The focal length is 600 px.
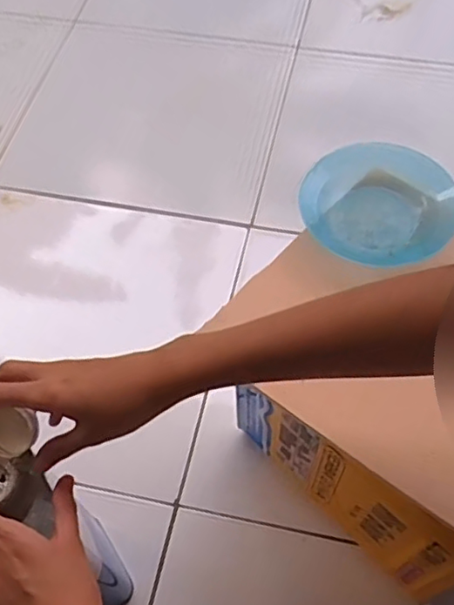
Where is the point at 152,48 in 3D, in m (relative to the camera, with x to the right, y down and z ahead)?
(-0.128, -0.422, 1.085)

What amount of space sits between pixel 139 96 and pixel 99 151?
17.4cm

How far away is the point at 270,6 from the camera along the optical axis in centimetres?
146.3

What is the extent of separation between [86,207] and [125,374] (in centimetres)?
52.6

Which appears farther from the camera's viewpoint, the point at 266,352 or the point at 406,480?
the point at 406,480

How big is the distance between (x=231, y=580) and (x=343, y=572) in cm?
11.5

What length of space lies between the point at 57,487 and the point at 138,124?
0.960 meters

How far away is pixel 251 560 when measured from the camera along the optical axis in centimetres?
60.3

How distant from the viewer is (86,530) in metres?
0.620

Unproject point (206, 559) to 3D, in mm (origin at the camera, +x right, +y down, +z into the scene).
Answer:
(-22, 272, 605)

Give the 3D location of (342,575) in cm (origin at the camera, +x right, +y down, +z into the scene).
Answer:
(11.8, 28.2, 58.8)

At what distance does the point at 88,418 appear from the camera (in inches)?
14.91

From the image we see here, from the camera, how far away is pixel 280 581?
0.589 meters

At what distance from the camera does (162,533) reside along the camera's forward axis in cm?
61.8

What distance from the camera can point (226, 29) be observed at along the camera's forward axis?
5.194 feet

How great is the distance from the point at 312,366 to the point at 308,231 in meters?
0.169

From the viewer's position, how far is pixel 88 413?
378mm

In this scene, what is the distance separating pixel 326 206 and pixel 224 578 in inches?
15.01

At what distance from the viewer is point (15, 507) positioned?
16.20 inches
